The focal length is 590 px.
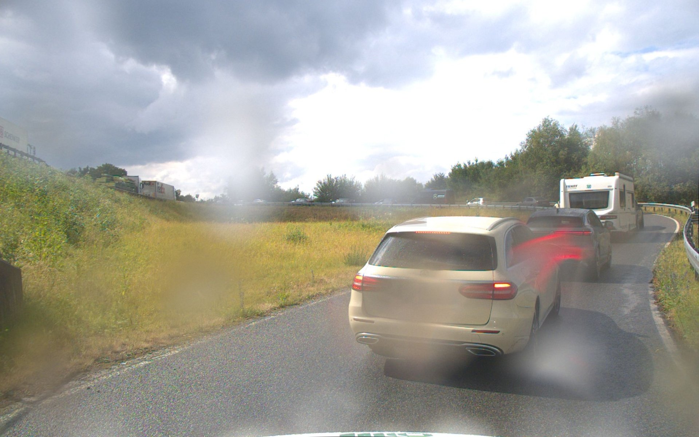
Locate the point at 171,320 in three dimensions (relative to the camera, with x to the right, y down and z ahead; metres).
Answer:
(-2.88, 1.58, 9.21)

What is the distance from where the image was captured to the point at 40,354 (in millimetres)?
6506

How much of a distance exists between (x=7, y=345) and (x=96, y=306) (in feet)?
7.61

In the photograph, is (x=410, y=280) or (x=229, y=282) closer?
(x=410, y=280)

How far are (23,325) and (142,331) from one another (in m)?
1.48

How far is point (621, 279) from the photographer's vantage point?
12509 millimetres

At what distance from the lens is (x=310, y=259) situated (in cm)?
1848

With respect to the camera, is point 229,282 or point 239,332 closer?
point 239,332

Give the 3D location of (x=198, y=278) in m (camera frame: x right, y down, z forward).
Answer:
(-3.61, 1.39, 13.56)

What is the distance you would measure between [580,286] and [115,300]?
8679 millimetres

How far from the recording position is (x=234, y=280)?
44.6ft

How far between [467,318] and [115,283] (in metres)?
9.12

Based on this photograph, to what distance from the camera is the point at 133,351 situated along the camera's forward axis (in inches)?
261

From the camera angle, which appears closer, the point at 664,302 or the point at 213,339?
the point at 213,339

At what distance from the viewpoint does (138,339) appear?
24.2 ft

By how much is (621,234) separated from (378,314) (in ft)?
66.3

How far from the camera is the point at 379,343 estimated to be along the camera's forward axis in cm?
562

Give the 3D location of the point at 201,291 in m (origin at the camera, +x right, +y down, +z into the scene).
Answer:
(-3.24, 1.54, 12.42)

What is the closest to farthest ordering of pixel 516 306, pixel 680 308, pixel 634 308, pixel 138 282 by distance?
pixel 516 306
pixel 680 308
pixel 634 308
pixel 138 282

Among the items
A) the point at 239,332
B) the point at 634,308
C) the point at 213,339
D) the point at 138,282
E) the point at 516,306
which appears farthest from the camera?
the point at 138,282

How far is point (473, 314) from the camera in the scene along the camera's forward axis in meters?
5.29

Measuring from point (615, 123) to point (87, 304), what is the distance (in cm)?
7380

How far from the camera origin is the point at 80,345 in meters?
7.06
